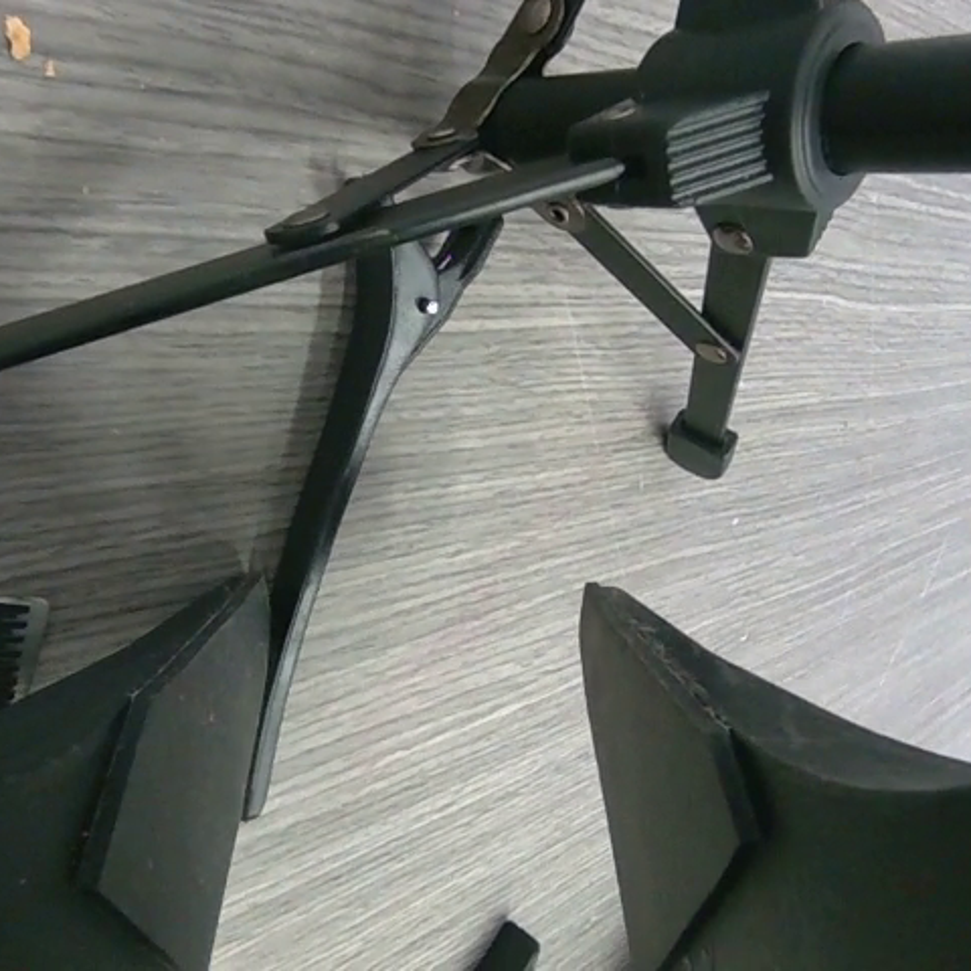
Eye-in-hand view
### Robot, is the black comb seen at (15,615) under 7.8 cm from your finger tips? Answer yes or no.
Yes

